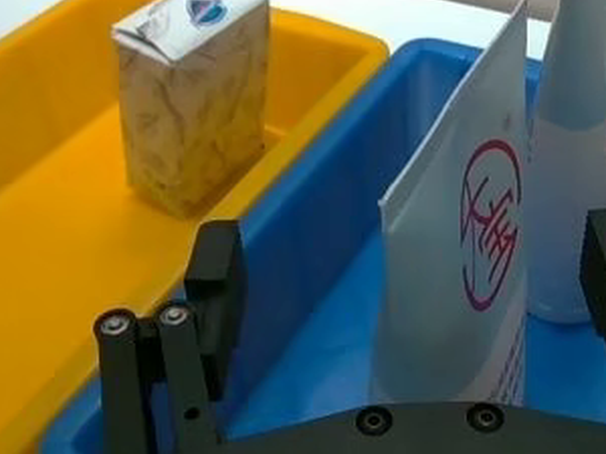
Input: Work out whether the red round logo near [469, 235] or the surface at [15, 231] is the more distant one.
[A] the surface at [15, 231]
[B] the red round logo near [469, 235]
Output: [A]
Input: I want to know how far the surface at [45, 103] is from the camera.
[A] 39.7 cm
[B] 23.6 cm
Output: [A]
Input: the pale blue tube near [590, 71] vs the surface at [267, 257], which is further away
[A] the surface at [267, 257]
[B] the pale blue tube near [590, 71]
Output: [A]
Input: I'm checking: the surface at [5, 140] further than 68 cm from the camera?
[A] Yes
[B] No
Output: [B]
